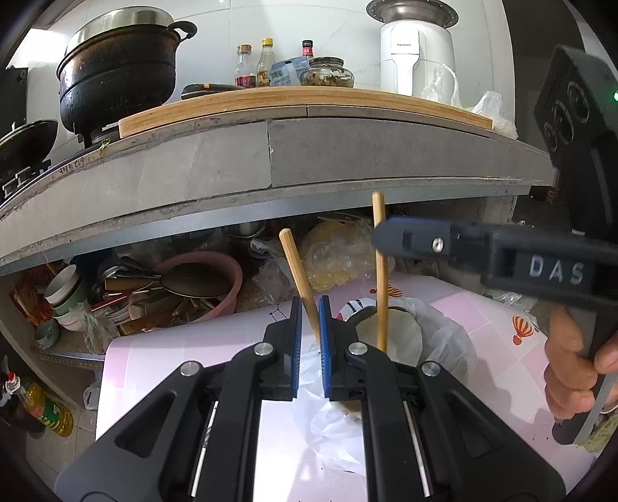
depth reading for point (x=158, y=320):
36.1 cm.
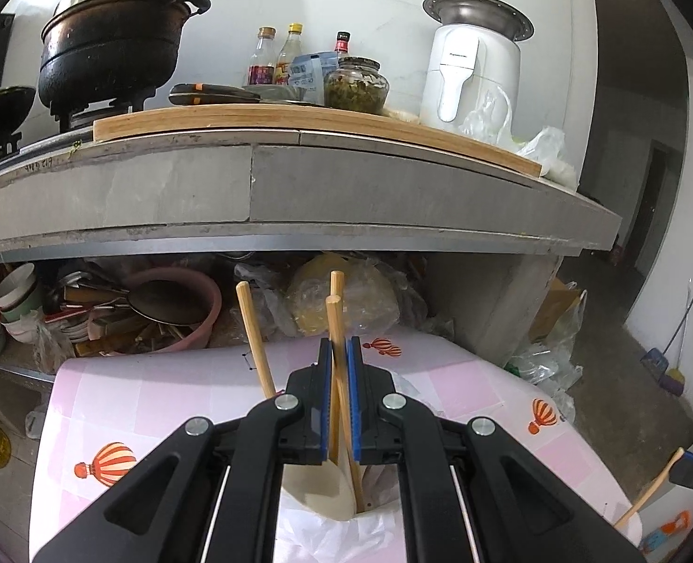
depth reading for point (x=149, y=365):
31.0 cm.
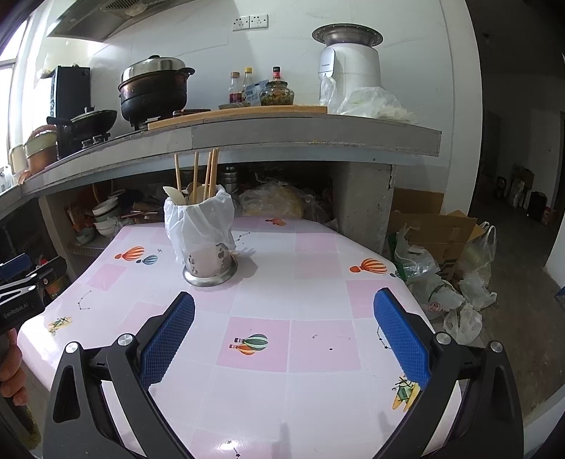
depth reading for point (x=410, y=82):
79.5 cm.
